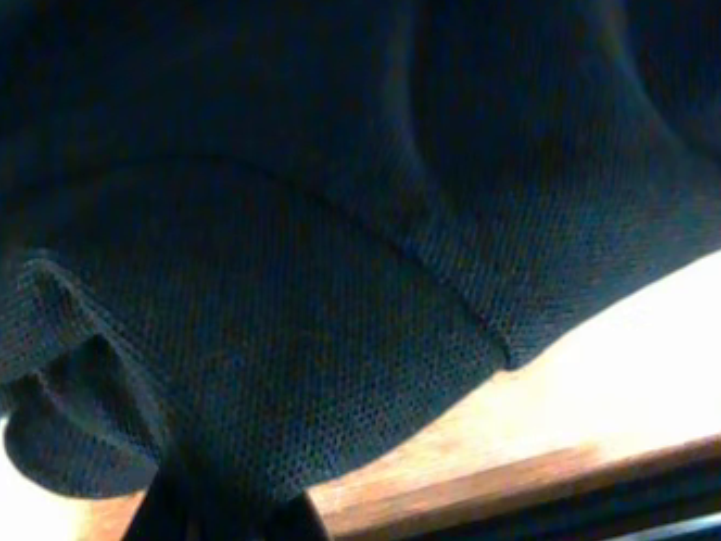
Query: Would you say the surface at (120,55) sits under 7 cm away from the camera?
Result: Nope
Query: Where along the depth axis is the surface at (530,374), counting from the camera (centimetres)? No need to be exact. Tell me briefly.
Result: Close to 24 cm.
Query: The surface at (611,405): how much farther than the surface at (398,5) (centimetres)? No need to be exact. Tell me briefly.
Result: Depth difference is 10 cm.
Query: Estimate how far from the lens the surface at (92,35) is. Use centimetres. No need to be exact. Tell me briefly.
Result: Close to 15 cm.
